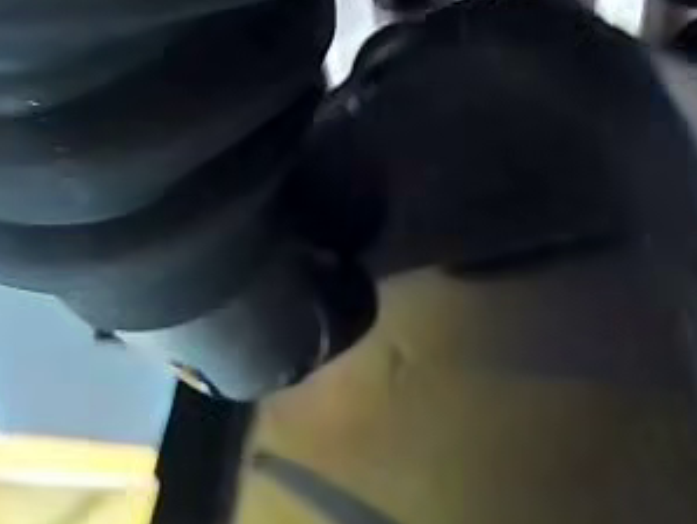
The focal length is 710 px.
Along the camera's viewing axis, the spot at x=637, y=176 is 8.5 cm out.
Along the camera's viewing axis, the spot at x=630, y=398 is 8.1 cm out.
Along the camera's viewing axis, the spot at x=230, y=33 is 6.4 cm out.
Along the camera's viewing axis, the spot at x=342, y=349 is 9.9 cm out.
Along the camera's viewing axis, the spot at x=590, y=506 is 8.1 cm out.
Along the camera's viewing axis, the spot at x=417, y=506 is 9.6 cm out.
